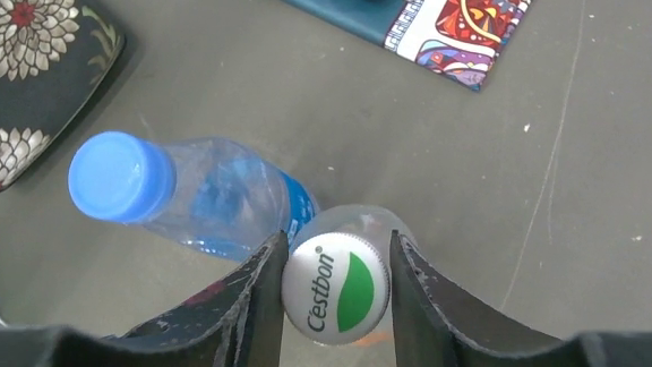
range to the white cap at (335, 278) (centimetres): 13.0
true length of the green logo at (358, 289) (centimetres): 2.0
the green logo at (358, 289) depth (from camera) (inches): 5.1
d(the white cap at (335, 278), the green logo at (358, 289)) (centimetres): 0.7
